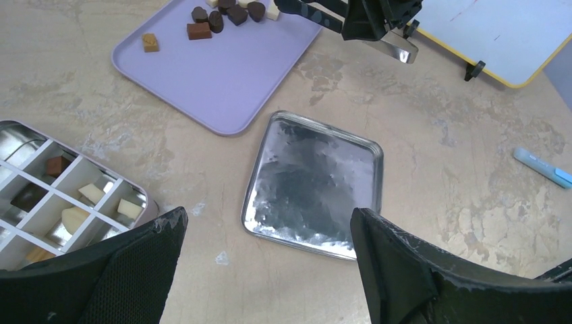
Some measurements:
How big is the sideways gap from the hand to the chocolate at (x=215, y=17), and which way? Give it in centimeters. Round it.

11 cm to the left

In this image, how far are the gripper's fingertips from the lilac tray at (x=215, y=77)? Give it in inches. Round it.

14 in

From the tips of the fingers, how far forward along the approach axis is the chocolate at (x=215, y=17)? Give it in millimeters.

405 mm

